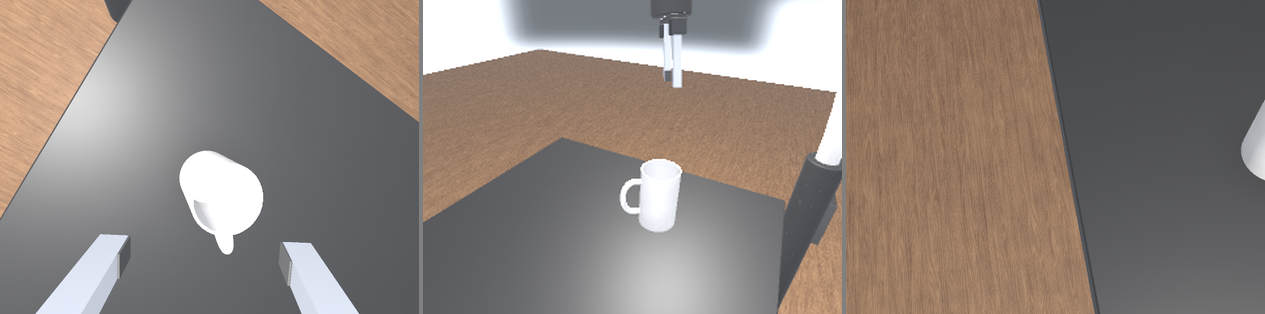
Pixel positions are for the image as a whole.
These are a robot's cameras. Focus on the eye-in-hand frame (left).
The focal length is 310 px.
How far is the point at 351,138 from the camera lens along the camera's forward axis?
0.424 meters

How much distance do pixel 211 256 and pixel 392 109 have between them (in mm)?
317

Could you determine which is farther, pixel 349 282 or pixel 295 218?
pixel 349 282

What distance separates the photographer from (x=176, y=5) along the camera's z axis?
364 mm

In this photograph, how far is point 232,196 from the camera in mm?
372

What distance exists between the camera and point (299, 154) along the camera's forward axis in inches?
16.28

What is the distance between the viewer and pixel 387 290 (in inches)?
18.28

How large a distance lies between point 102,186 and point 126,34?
0.587 feet

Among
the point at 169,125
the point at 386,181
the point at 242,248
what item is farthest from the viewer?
the point at 386,181

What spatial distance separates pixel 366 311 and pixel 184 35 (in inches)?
18.23

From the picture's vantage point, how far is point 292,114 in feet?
1.330

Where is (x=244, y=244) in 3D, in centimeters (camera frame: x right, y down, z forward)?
(4.6, 11.6, 41.5)

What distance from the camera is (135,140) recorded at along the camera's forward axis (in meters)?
0.374

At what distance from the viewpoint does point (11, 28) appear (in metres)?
1.066

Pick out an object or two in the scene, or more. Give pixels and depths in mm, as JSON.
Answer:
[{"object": "mug", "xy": [220, 196], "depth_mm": 397}]

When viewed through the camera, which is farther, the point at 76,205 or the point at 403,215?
the point at 403,215

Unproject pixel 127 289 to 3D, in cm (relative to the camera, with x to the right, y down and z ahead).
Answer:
(-10.3, 16.7, 39.4)

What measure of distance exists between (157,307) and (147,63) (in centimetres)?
30.6
